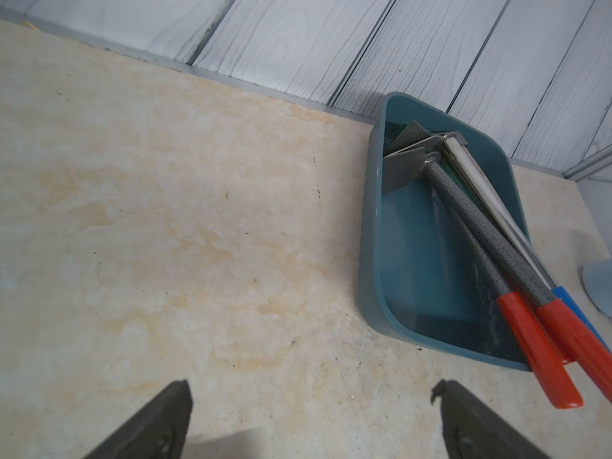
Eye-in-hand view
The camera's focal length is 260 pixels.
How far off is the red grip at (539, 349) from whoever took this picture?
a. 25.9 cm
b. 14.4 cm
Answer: a
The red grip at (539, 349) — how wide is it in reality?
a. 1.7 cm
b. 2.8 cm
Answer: b
